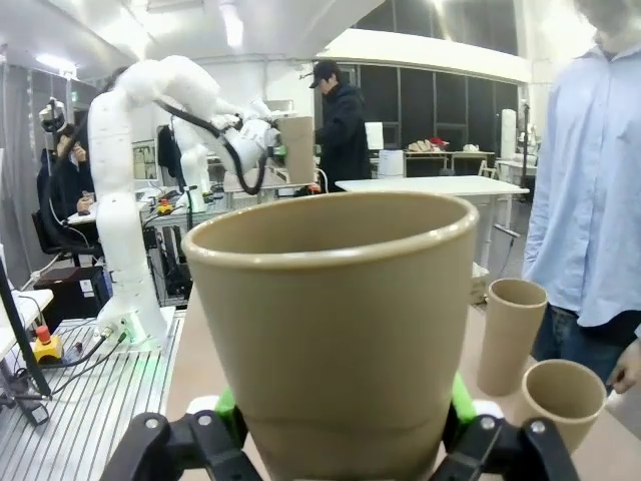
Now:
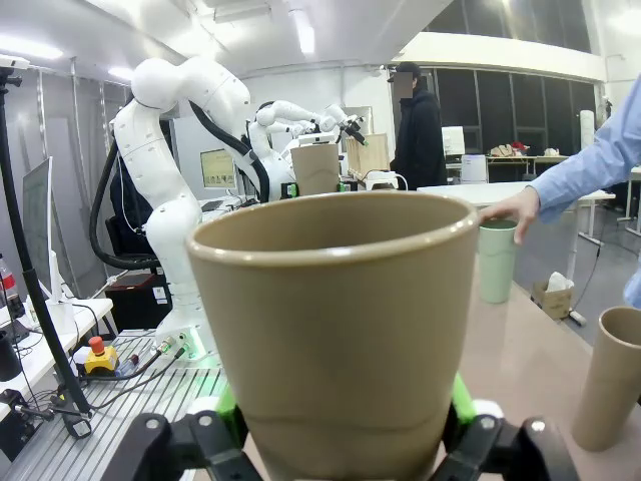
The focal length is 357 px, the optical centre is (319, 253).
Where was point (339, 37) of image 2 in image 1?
[267, 31]
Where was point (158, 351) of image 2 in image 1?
[103, 336]
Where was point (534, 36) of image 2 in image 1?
[462, 37]
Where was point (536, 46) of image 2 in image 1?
[463, 47]
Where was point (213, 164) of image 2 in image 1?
[138, 156]
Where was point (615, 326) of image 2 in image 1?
[505, 294]
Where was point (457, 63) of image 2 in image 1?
[381, 61]
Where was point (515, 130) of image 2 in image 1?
[435, 127]
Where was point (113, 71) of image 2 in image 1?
[43, 59]
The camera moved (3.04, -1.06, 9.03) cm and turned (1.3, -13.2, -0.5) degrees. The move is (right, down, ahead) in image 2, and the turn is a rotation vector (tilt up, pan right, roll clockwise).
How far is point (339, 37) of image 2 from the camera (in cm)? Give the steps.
Same point in image 1: (267, 31)
Lens distortion: too large to triangulate
Depth ~ 407.3 cm
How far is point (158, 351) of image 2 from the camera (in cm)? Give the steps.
Same point in image 1: (103, 336)
Lens distortion: too large to triangulate
Depth ~ 78.6 cm
